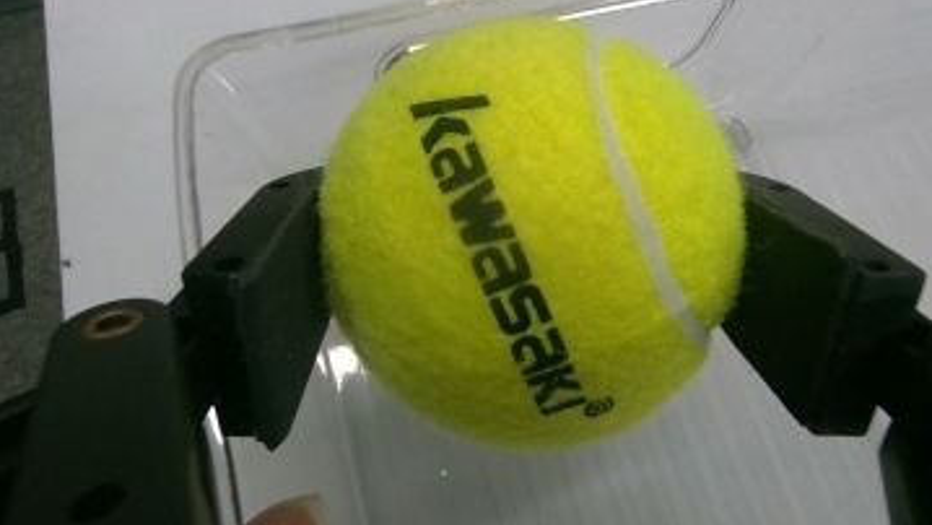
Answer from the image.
1. Quick one: is the tennis ball under 3.3 centimetres wide? Return a boolean.
False
2. the depth at the tennis ball? Round it. Write numbers in words.
Seven centimetres.
